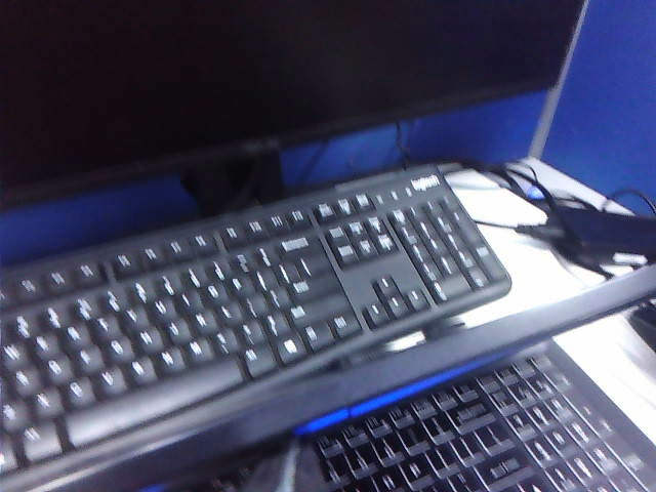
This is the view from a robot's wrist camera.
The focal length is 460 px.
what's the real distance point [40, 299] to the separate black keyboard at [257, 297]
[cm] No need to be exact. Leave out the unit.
15
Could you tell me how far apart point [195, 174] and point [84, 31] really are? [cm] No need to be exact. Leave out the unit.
14
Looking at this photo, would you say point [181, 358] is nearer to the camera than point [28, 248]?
yes
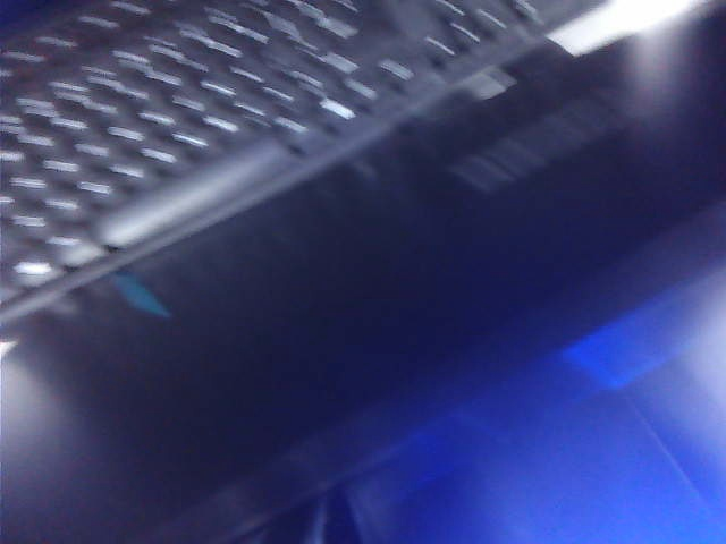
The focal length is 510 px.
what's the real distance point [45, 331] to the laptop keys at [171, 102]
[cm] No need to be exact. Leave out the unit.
14
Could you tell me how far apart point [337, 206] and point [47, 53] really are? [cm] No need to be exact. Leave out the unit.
18
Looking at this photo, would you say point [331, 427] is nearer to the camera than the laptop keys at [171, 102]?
yes
